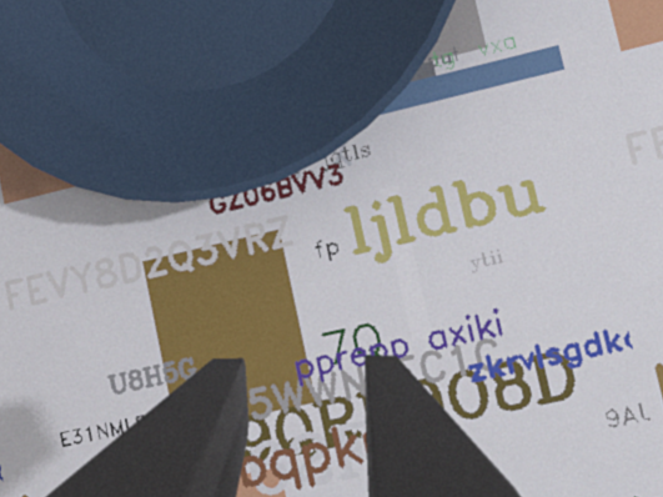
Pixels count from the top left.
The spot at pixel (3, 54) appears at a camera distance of 26.4 cm.
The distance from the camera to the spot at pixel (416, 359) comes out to 25.2 cm.
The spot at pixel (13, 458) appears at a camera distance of 27.0 cm.
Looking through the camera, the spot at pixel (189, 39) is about 26.6 cm away.
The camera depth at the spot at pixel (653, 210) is 24.4 cm.
